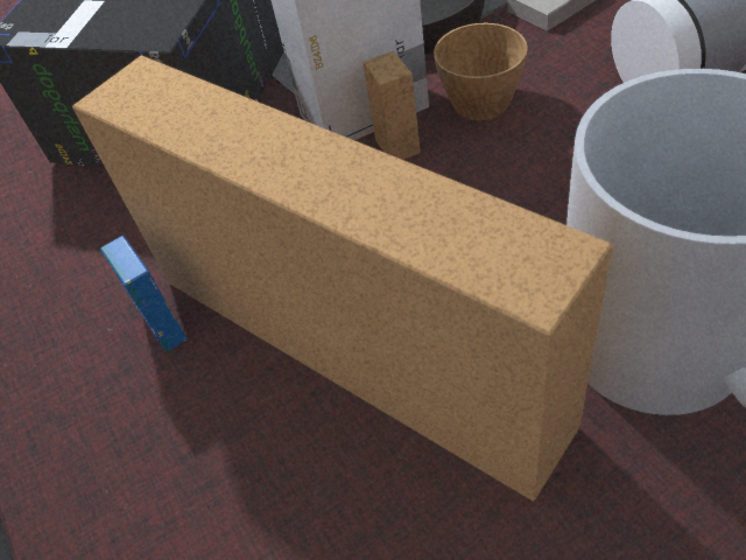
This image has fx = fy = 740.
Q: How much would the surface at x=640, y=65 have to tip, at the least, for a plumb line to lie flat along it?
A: 0 degrees
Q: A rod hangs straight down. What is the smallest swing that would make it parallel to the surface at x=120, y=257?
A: 90 degrees
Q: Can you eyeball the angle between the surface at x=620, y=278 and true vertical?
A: 1 degree
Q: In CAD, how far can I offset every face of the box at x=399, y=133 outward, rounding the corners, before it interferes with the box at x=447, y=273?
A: 10.1 cm
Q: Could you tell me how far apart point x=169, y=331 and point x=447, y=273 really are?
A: 19.7 cm
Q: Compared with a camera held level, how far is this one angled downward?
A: 50 degrees
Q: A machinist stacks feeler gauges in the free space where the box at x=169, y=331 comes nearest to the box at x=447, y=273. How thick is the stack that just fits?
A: 1.2 cm
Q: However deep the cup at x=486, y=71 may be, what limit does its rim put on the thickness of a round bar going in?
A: 5.4 cm
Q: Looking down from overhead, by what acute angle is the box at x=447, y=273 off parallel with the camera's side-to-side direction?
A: 37 degrees
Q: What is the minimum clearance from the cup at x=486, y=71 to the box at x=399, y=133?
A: 2.7 cm
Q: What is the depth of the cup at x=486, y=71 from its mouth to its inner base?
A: 3.5 cm
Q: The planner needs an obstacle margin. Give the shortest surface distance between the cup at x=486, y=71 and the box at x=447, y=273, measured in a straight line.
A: 15.0 cm
